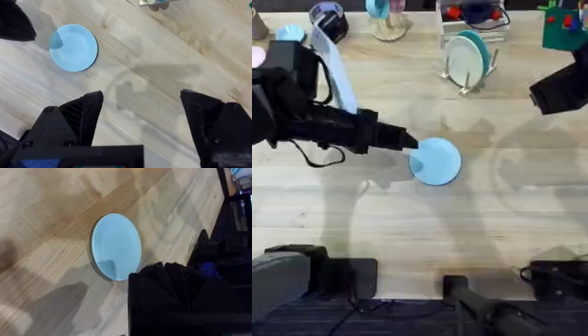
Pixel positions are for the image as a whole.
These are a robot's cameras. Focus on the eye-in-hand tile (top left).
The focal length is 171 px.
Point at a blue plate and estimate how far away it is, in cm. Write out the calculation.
Position in the image: (73, 47)
Edge pixels: (49, 48), (98, 48)
Span in the image = 98 − 49 = 49 px
Real span ≈ 11.8 cm
Depth = focal length × real span ÷ span in the image = 171 × 11.8 ÷ 49 = 41.2 cm
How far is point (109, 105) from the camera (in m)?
0.441
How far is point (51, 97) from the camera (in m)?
0.431
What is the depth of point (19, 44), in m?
0.415
